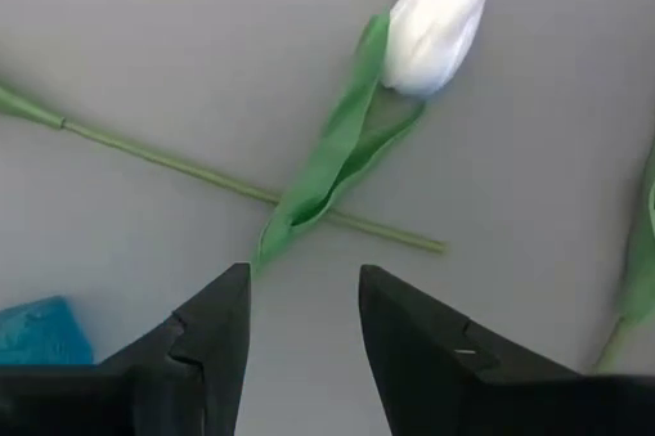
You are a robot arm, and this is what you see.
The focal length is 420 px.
Operator: Estimate depth: the white tulip. No need to be exact.
Robot: Approx. 13 centimetres
Operator: What lateral offset do the fingertips have to make up to be aligned with the white tulip? No need to be exact.
Robot: 4 centimetres right
Operator: To point my fingers straight at the white tulip, up or down in my image?
Robot: Up
